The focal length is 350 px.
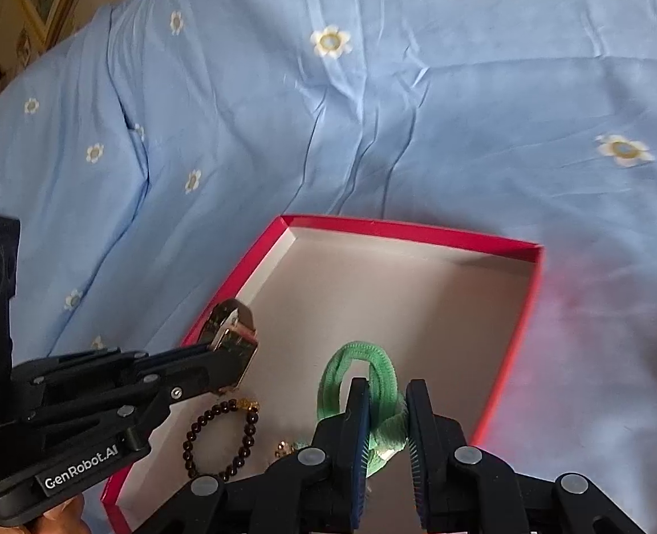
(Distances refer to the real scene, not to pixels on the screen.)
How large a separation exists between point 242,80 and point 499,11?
345 millimetres

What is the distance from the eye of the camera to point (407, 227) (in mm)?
216

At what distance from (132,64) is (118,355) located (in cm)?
70.1

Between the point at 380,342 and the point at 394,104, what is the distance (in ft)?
0.884

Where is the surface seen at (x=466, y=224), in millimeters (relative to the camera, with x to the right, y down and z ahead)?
(88, -29, 213)

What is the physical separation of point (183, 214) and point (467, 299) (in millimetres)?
445

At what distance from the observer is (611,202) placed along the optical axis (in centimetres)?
16.8

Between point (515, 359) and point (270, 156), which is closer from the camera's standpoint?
point (515, 359)

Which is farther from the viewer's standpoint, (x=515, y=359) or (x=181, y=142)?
(x=181, y=142)

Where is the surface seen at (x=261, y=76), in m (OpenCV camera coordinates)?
(-0.099, -0.257, 0.422)

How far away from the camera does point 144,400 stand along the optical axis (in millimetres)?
124

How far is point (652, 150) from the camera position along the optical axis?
170mm

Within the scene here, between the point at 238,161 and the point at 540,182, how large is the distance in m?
0.408

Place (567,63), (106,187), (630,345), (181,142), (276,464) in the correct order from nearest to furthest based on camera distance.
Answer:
(276,464) → (630,345) → (567,63) → (181,142) → (106,187)

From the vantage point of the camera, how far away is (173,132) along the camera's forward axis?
23.29 inches

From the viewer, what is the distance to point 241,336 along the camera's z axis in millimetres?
174

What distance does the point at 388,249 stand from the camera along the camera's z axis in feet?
0.785

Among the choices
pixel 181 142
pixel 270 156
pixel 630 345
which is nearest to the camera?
pixel 630 345

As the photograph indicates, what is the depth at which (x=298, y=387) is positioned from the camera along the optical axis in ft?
0.678

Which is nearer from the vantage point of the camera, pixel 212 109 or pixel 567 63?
pixel 567 63

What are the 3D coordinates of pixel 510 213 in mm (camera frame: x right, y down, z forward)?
(113, -36, 199)

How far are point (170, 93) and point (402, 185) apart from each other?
1.716 feet

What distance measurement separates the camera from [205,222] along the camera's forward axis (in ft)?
1.481
